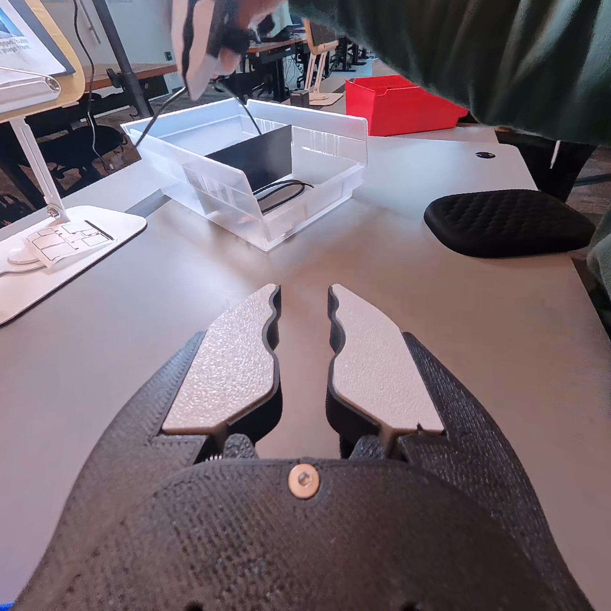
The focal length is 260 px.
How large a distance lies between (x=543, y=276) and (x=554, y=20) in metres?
0.215

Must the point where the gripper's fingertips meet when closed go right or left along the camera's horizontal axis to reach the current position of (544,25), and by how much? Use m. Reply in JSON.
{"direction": "right", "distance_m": 0.192}

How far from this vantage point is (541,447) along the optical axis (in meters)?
0.171

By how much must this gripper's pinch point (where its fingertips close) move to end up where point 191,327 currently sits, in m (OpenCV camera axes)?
(-0.111, 0.031, 0.105)

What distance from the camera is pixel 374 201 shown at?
401mm

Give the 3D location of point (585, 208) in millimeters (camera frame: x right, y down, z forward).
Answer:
(1895, -653, 1734)

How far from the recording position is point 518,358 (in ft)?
0.703

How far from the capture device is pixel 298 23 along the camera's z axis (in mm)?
4082

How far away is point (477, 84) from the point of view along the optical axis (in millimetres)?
251

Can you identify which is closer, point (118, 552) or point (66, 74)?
point (118, 552)

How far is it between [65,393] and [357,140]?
43.3cm

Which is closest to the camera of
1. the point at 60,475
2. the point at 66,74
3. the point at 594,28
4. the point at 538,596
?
the point at 538,596

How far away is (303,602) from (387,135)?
2.886 feet

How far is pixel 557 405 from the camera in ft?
0.615

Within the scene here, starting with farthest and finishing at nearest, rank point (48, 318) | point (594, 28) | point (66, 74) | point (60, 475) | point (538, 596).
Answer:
point (66, 74)
point (48, 318)
point (594, 28)
point (60, 475)
point (538, 596)

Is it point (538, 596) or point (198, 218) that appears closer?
point (538, 596)

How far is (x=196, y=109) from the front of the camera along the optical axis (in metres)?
0.426

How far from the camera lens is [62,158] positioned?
64.21 inches

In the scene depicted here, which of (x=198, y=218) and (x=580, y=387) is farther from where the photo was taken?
(x=198, y=218)

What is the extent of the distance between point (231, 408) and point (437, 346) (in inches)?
8.19

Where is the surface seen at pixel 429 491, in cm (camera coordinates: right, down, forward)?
(2.4, 3.5, 4.9)

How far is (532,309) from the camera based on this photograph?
0.813ft

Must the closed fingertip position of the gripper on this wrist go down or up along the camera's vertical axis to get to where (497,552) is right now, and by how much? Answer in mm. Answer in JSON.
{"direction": "down", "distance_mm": 49}

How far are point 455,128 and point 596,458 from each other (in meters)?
0.872

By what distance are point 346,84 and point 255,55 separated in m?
3.020

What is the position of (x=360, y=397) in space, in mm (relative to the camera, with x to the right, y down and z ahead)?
(15, 25, 71)

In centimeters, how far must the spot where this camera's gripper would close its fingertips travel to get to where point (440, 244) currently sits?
25.4
